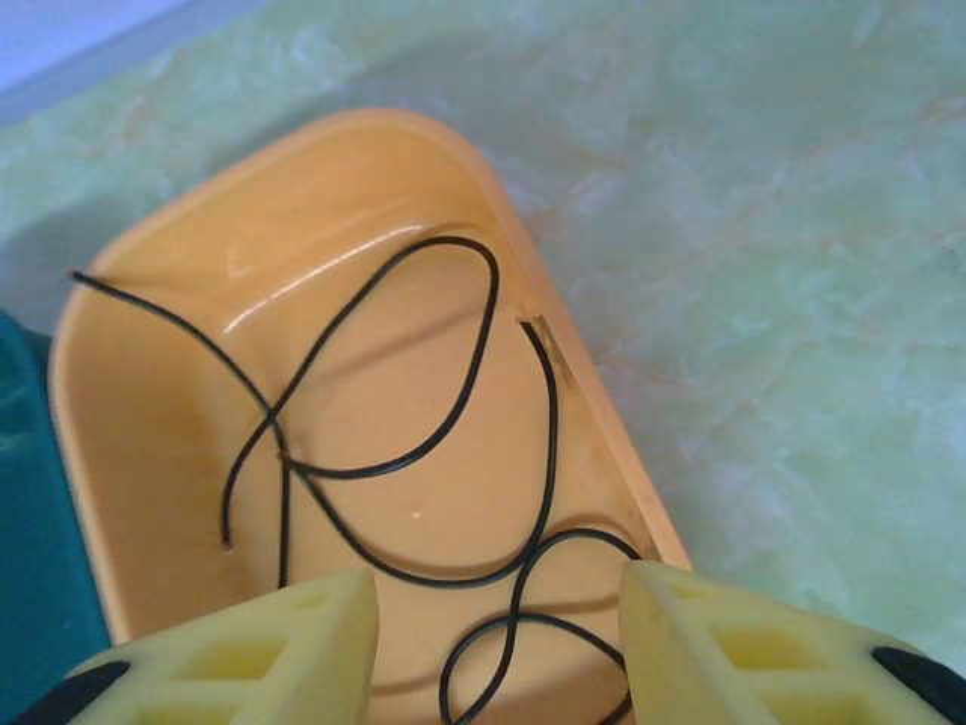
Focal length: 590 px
[request] left or right of the gripper, the orange tray at [257, 256]?
[1] left [2] right
[reply] 1
[request] How far into the scene is the orange tray at [257, 256], counting from the camera?
[1] 50.2 cm [2] 33.6 cm [3] 22.5 cm [4] 15.1 cm
[reply] 3
[request] Up or down, in the image from the gripper's camera, to point the fingers at the orange tray at [257, 256]?
[1] up [2] down
[reply] 1
